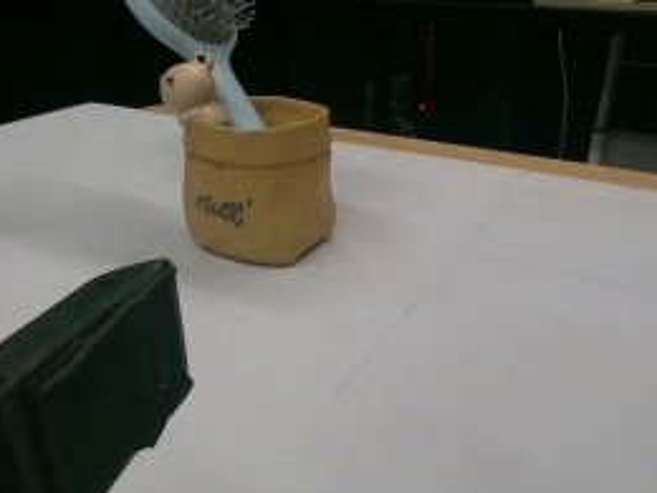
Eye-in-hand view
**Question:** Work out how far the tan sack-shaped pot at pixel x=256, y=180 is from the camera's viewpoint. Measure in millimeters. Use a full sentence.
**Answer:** From the lens, the tan sack-shaped pot at pixel x=256, y=180 is about 284 mm away.

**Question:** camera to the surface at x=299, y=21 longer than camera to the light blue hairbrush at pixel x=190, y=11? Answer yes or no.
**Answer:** yes

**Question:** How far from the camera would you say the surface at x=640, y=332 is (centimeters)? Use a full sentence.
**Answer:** In this image, the depth of the surface at x=640, y=332 is roughly 23.0 cm.

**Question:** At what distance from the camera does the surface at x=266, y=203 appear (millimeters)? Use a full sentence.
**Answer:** The surface at x=266, y=203 sits 289 mm from the camera.

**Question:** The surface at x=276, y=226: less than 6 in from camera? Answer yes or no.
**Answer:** no

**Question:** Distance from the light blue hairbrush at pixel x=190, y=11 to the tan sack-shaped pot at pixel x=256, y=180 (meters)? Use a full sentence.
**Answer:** The tan sack-shaped pot at pixel x=256, y=180 and the light blue hairbrush at pixel x=190, y=11 sit about 0.103 m from each other.

